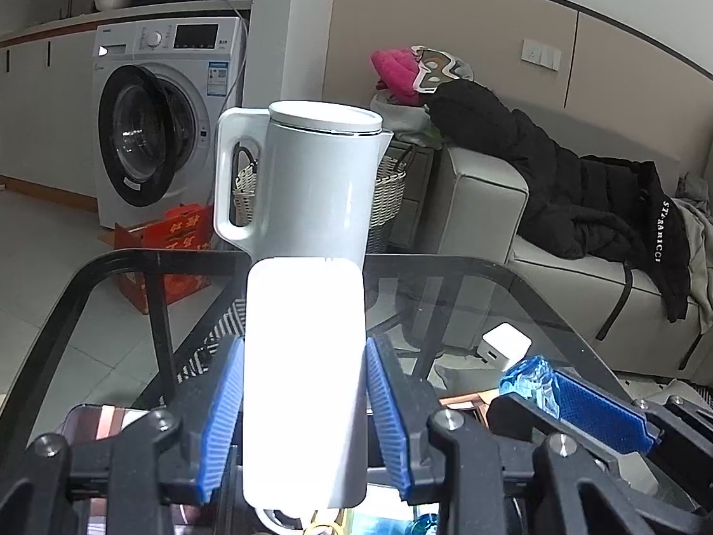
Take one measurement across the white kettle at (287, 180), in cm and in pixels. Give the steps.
Actual span ≈ 18.3 cm
Edges: (215, 175), (374, 187)
Apparent span = √((374 − 215)² + (187 − 175)²) = 159 px
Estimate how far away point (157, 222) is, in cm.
91.6
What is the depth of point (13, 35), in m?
1.33
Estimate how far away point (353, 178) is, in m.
0.42
